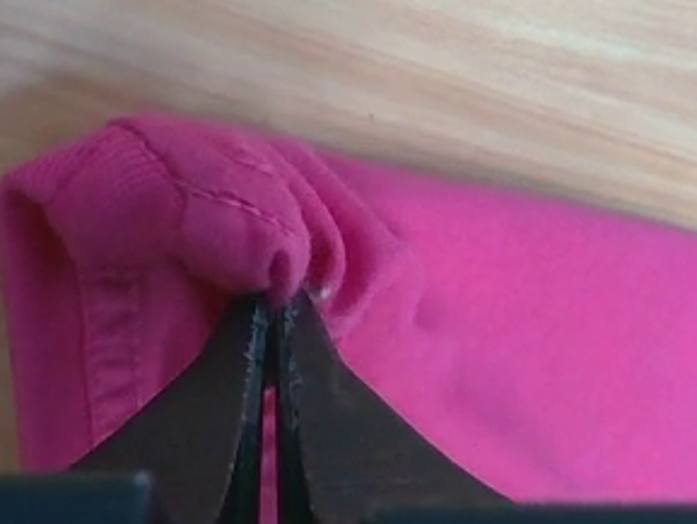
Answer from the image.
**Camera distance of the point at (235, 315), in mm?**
Around 134mm

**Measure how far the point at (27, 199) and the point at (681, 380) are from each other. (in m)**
Around 0.187m

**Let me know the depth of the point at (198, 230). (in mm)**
Around 139mm

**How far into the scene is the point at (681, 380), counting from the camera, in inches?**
Around 10.1in

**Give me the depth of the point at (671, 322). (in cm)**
Around 24.8cm

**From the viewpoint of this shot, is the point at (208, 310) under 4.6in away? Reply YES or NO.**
NO

